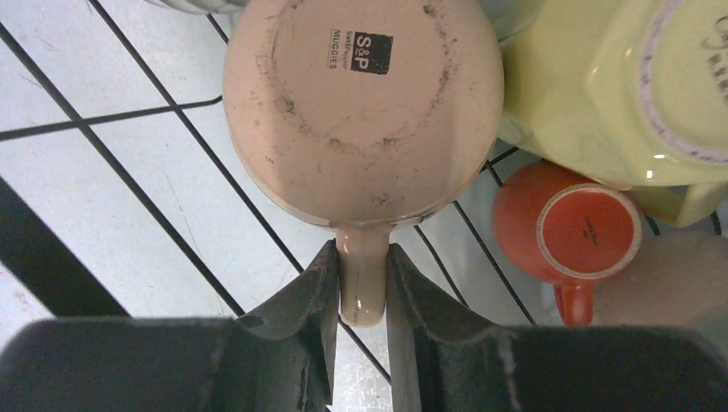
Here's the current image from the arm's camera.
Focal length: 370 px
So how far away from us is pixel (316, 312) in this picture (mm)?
81 mm
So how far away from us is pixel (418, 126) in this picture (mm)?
110 mm
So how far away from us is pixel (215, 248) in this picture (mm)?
260 mm
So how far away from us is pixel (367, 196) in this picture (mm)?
114 mm
